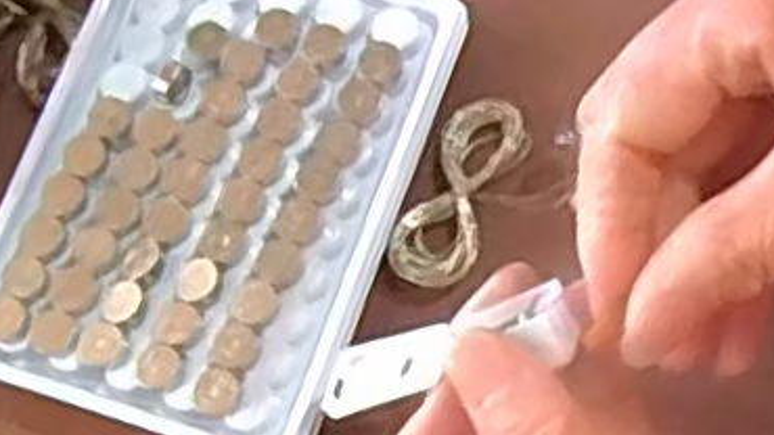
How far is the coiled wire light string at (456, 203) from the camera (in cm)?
32.5
